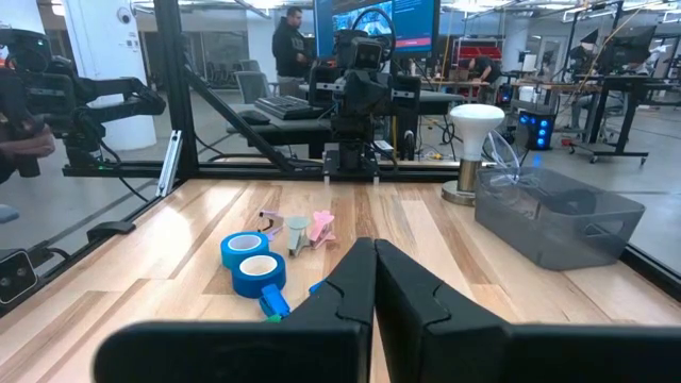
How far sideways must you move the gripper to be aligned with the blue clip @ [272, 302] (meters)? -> Left by 0.079 meters.
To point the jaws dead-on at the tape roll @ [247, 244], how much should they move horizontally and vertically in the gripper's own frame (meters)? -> Left by 0.137 meters, down by 0.174 meters.
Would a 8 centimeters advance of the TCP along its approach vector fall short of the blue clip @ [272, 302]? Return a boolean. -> True
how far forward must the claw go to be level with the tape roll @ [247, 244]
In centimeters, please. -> ~31.7 centimeters.
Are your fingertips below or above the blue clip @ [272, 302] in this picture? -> Above.
